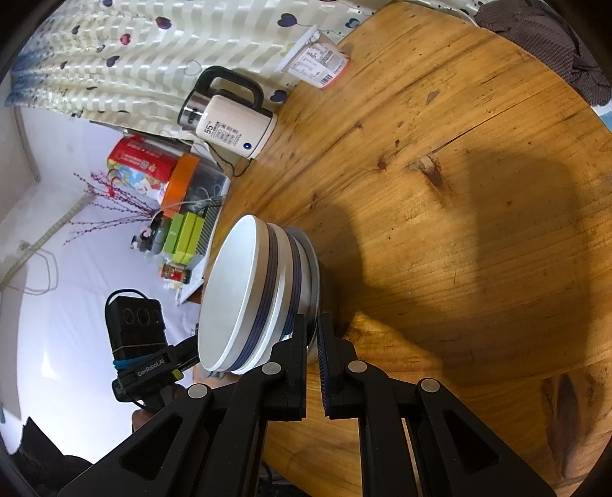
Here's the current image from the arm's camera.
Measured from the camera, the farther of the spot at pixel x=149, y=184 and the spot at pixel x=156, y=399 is the spot at pixel x=149, y=184.
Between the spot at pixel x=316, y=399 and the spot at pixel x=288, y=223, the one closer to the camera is the spot at pixel x=316, y=399.
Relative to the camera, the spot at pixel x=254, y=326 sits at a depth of 0.113 m.
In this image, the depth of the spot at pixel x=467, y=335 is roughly 0.089 m.
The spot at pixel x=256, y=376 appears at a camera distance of 0.073 m.
